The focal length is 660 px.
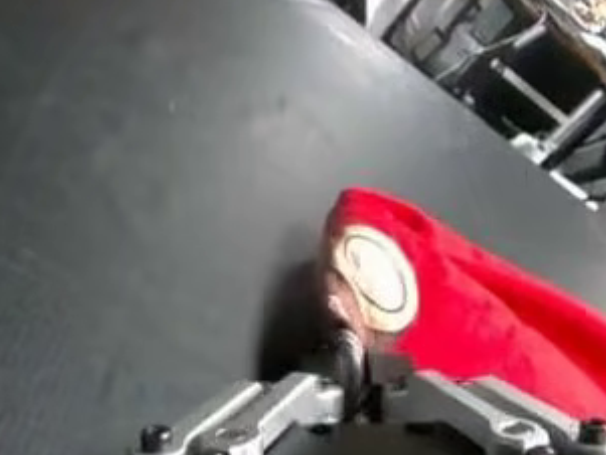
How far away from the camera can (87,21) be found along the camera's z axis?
285 millimetres

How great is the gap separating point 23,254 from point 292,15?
320 mm

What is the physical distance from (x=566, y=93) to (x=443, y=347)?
375.7 cm

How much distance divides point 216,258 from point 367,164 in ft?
0.52

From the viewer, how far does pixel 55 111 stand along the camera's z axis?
0.761 ft

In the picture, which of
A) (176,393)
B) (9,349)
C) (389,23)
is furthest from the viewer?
(389,23)

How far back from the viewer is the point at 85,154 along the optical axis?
227 mm

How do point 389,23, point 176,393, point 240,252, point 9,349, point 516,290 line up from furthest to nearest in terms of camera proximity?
point 389,23 > point 516,290 > point 240,252 > point 176,393 > point 9,349

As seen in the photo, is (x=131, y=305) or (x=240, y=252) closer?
(x=131, y=305)

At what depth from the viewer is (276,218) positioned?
0.28m

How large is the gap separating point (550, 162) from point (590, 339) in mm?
2207

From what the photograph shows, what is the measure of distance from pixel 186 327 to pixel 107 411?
0.04 m

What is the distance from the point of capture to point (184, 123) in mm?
279

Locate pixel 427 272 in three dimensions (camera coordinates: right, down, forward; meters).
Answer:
(0.049, 0.018, 0.260)

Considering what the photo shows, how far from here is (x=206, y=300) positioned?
0.22m

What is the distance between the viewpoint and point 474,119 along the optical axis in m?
0.57

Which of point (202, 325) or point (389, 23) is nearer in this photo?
point (202, 325)

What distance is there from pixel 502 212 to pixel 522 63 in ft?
11.75

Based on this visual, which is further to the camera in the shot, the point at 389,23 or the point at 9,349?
the point at 389,23

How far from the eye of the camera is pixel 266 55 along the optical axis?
38.3 cm

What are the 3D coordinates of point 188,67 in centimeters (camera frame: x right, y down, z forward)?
(-5.4, -7.6, 31.4)

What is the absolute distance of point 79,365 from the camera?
0.560 feet

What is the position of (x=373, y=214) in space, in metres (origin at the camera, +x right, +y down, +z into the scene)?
(0.028, -0.005, 0.263)
